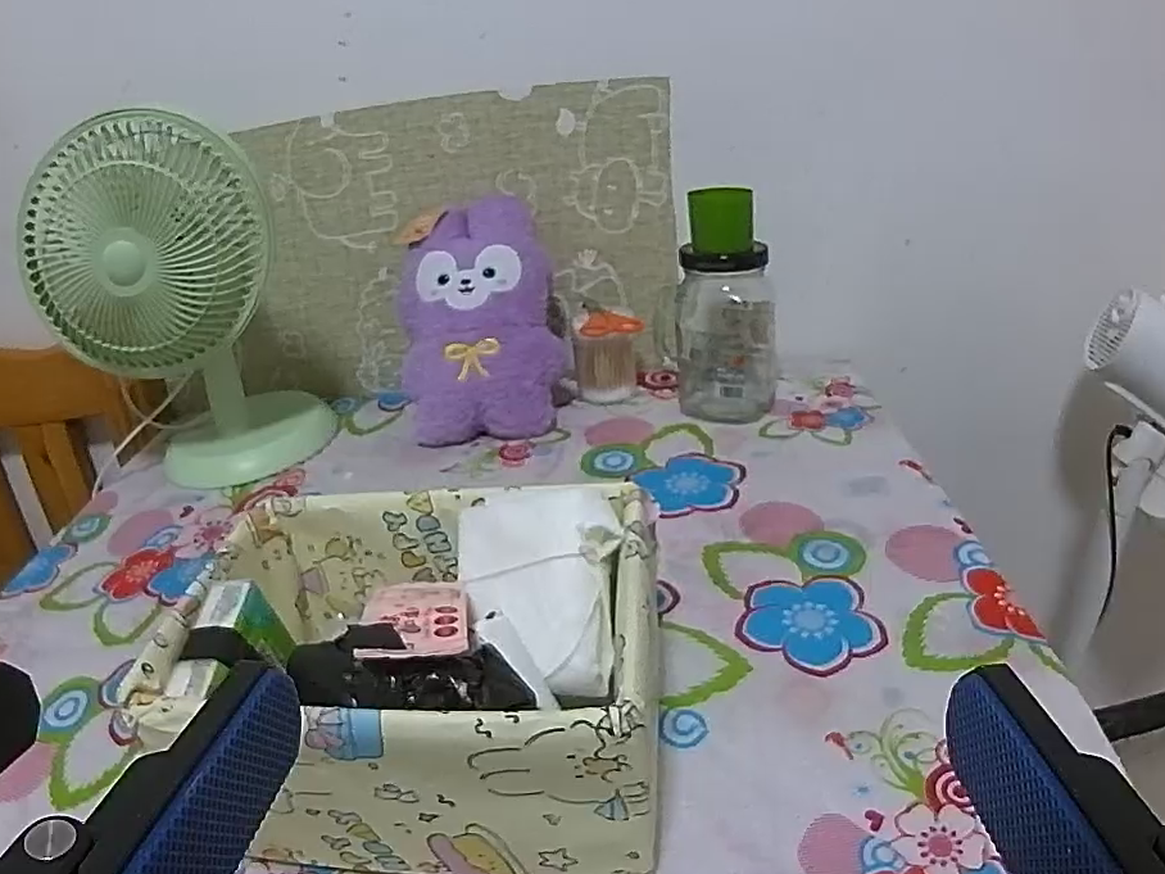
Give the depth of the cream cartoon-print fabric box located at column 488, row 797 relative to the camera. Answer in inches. Close to 9.9 in.
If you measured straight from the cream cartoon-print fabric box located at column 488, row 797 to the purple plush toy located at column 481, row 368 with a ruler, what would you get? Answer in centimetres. The distance is about 43.9 cm.
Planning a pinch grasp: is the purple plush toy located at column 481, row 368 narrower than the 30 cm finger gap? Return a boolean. True
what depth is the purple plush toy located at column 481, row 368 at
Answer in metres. 0.644 m or so.
